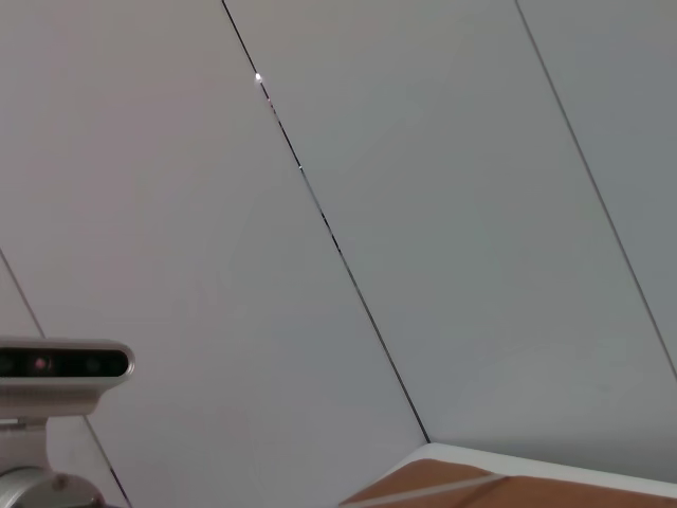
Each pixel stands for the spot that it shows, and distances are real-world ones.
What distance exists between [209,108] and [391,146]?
10.17 inches

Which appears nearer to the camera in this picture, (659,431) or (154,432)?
(659,431)

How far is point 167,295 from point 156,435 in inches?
7.53

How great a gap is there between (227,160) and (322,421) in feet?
1.252

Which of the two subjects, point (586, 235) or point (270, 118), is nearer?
point (586, 235)

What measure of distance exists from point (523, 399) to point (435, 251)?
0.683ft

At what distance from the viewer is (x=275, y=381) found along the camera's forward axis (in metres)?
0.881

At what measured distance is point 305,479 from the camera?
2.930 feet

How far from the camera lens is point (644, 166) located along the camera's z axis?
22.74 inches

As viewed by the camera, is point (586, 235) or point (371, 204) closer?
point (586, 235)

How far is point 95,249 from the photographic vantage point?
0.847 metres

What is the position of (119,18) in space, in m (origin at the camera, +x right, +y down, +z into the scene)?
(-0.294, -0.307, 0.838)

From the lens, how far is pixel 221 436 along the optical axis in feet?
2.861

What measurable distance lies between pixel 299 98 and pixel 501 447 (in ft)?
1.691

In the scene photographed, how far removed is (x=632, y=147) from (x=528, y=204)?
4.84 inches

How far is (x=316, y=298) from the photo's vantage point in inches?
34.41

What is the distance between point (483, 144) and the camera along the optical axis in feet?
2.242

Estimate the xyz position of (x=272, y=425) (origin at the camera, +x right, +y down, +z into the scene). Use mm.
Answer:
(-101, 234, 882)

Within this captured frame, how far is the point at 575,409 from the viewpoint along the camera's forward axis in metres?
0.732

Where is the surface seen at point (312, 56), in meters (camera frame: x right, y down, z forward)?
(-0.041, -0.245, 0.792)

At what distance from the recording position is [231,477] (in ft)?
2.880
